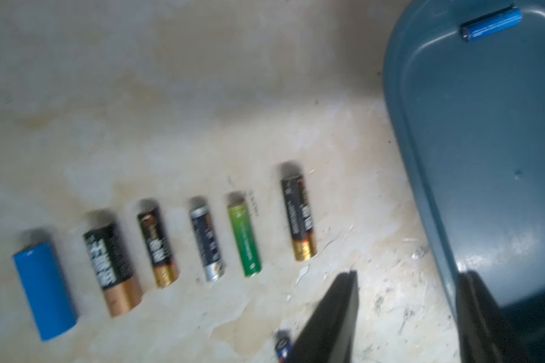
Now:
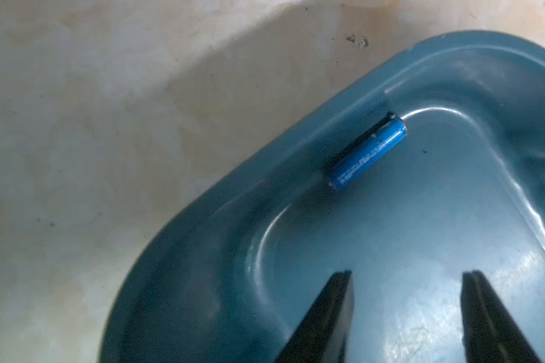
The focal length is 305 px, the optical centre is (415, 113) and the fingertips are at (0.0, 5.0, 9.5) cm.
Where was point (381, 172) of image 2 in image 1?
[494, 44]
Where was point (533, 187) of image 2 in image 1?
out of view
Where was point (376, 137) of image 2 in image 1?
[502, 15]
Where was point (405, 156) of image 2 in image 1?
[512, 39]
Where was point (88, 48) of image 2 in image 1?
out of view
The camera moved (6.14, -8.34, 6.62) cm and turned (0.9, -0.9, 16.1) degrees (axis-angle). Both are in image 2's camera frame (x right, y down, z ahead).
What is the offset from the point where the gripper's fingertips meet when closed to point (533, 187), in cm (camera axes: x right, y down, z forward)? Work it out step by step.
Match in image 1: out of view, so can't triangulate
Estimated depth ≈ 15.7 cm
Right of the camera ≈ 6.1 cm
Down from the camera ≈ 3.6 cm
From the fingertips = (right, down, depth) − fingertips = (6.1, 3.6, 15.7) − (0.0, 5.0, 9.5) = (6.1, -1.4, 6.2) cm
Between the fingers? no
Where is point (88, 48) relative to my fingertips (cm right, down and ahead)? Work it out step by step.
Match in image 1: out of view, so can't triangulate
Estimated depth ≈ 13.4 cm
Right of the camera ≈ -14.4 cm
Down from the camera ≈ -2.7 cm
From the fingertips = (right, down, depth) − fingertips = (-14.4, -2.7, 13.4) − (0.0, 5.0, 9.5) = (-14.4, -7.7, 3.9) cm
Between the fingers? no
